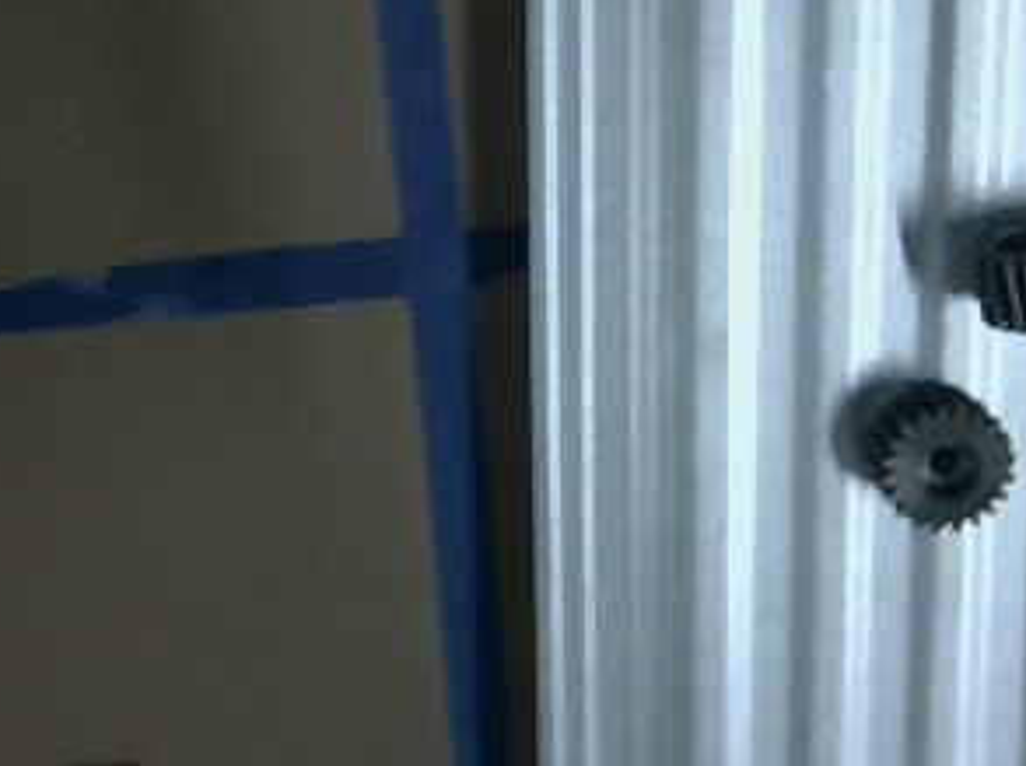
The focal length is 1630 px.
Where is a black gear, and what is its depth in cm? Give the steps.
Pixel: (936, 452)
Endpoints: (883, 401), (989, 507)
Size in pixels = √((989 - 883)² + (507 - 401)²) = 150 px
Actual size ≈ 2.4 cm
Distance = focal length × actual size / size in pixels = 1630 × 2.4 / 150 = 26.1 cm
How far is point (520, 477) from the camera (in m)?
0.277
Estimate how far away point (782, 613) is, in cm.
28.1
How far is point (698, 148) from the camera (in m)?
0.264
